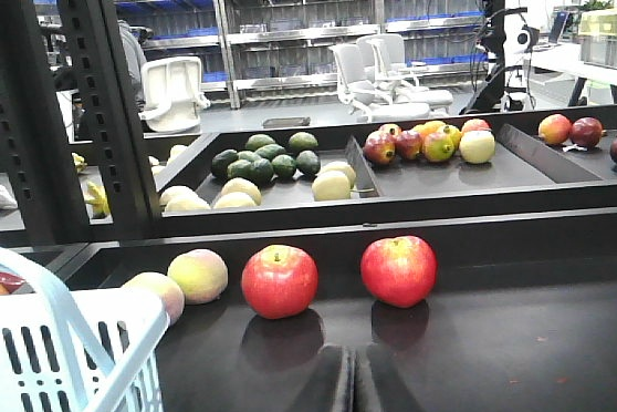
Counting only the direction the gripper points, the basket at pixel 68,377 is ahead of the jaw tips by 17 centimeters.
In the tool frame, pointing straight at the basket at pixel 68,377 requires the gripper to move down.
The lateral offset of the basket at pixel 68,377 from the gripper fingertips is 16 centimeters to the left.
